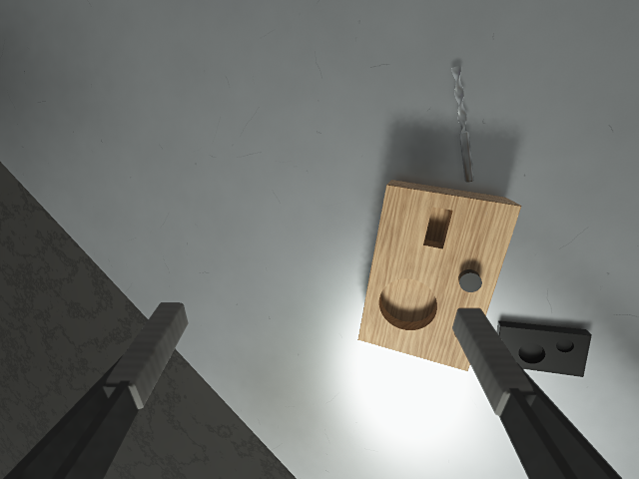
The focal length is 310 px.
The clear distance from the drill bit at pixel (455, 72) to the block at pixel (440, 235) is 7 millimeters.
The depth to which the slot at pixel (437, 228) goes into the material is 18 millimeters.
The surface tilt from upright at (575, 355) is 89 degrees.
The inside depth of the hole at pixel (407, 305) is 13 millimeters.
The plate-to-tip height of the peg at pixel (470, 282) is 7 millimeters.
